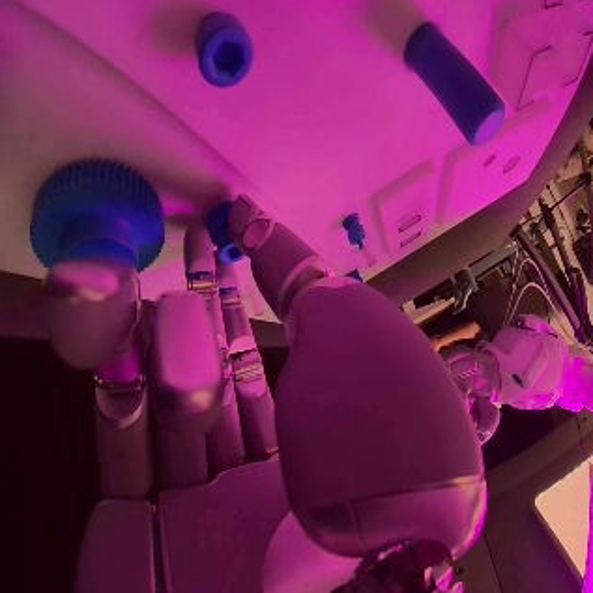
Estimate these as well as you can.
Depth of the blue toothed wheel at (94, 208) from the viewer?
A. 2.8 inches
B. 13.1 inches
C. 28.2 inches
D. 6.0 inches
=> A
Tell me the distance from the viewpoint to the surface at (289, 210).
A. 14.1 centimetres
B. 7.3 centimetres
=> A
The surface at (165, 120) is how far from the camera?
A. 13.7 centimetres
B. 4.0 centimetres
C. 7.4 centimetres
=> C
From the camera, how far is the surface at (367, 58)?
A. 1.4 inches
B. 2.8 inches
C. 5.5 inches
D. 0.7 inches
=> B
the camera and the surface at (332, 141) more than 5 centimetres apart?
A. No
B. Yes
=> B
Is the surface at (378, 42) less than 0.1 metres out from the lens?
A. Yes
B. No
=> A
